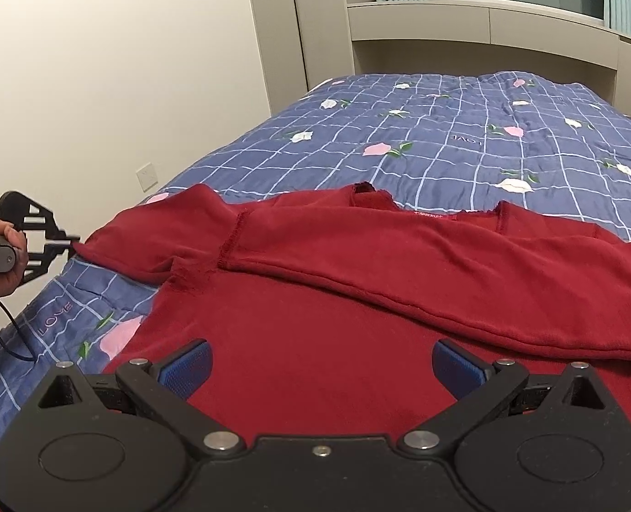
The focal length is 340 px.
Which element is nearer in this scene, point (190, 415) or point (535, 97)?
point (190, 415)

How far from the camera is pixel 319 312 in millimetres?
250

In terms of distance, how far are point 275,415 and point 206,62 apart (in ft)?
5.313

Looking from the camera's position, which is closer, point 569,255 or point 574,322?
point 574,322

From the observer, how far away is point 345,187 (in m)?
0.388

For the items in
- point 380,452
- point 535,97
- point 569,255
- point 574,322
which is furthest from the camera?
point 535,97

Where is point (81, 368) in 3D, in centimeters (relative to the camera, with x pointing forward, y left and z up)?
(23.8, 20.7, -9.9)

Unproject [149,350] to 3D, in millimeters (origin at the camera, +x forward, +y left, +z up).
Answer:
(235, 128, -72)

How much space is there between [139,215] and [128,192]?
35.88 inches

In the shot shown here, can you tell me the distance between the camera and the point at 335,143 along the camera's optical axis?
1.820 ft

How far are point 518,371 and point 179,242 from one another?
0.339m

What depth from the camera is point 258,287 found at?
281mm

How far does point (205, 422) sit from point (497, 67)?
1827 mm

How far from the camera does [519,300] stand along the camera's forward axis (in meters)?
0.222

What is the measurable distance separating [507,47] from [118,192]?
71.81 inches

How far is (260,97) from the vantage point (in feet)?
5.820

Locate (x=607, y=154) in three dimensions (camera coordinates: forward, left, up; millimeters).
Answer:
(421, -521, 185)

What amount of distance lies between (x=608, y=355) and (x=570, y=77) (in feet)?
5.645

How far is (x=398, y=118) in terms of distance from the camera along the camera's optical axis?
635mm

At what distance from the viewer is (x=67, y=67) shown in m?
0.795

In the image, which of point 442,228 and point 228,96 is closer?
point 442,228

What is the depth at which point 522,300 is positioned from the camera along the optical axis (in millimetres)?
222

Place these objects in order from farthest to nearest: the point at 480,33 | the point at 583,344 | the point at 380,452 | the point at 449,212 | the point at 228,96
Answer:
the point at 228,96 > the point at 480,33 > the point at 449,212 > the point at 583,344 > the point at 380,452
